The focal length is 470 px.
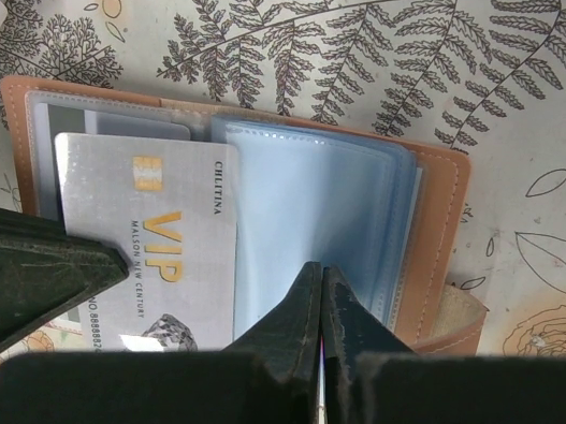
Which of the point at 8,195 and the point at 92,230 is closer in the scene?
the point at 92,230

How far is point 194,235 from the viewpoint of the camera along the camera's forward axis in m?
0.156

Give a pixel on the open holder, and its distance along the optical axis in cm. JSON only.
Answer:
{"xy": [435, 235], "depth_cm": 13.3}

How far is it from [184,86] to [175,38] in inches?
0.62

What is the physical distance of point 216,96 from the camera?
15.9 cm

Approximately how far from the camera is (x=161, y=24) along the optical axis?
0.525ft

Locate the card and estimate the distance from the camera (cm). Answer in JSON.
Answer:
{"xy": [150, 240], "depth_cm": 15.8}

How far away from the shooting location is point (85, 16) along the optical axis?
0.173 meters

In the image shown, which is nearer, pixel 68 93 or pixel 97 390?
pixel 97 390

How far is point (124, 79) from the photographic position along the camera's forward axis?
0.569ft

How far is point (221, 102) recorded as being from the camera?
15.8cm

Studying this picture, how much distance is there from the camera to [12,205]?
22.1 centimetres

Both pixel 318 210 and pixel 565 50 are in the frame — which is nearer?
pixel 565 50

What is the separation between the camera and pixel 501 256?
0.432 ft

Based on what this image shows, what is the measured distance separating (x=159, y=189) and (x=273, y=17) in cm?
6.4

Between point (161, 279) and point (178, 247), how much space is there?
14 millimetres

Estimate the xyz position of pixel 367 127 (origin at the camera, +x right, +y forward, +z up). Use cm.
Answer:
(2.6, 13.9, 2.6)

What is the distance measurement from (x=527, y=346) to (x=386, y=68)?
0.310ft

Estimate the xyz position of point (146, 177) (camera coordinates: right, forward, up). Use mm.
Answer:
(-42, 149, 11)
